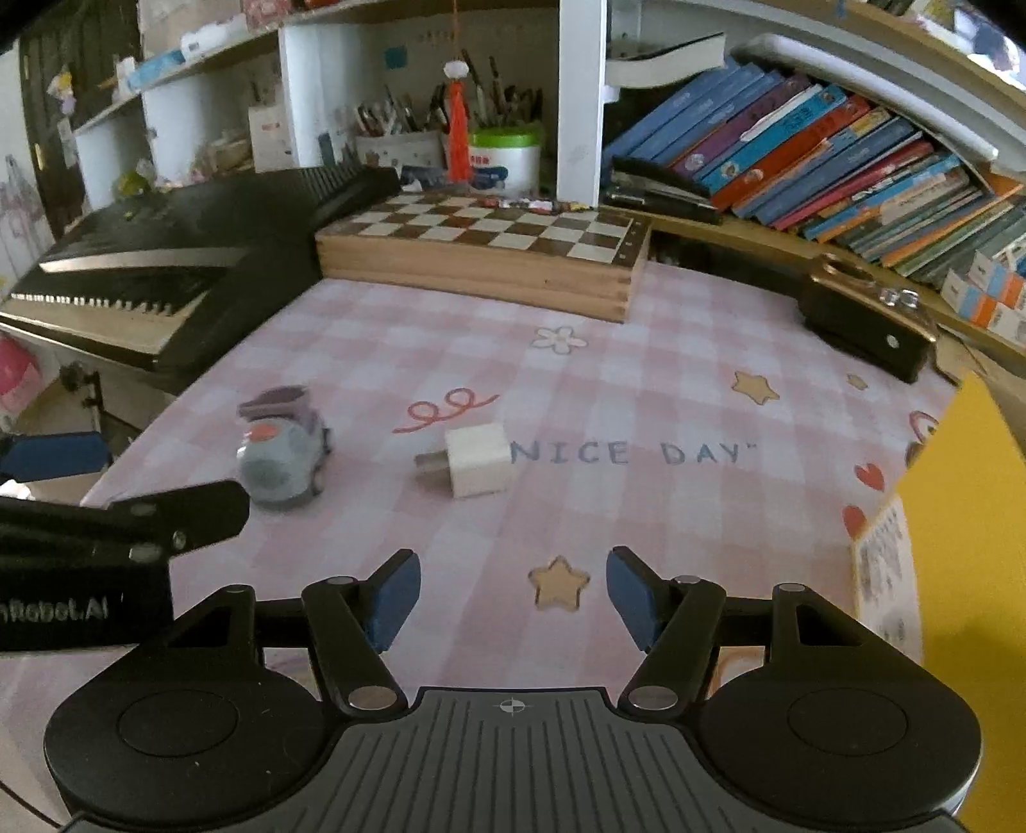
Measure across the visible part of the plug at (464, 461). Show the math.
True size: about 4.6 cm
Endpoints: (417, 469), (510, 455)
Apparent size = sqrt((510 - 417)^2 + (469 - 455)^2) = 94 px
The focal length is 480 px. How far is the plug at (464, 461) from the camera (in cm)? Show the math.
Depth = focal length * true size / apparent size = 480 * 4.6 / 94 = 23.5 cm
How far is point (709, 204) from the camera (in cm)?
43.5
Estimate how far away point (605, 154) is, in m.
0.450
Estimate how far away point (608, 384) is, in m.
0.297
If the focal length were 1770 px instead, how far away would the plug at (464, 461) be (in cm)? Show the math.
Depth = focal length * true size / apparent size = 1770 * 4.6 / 94 = 86.6 cm
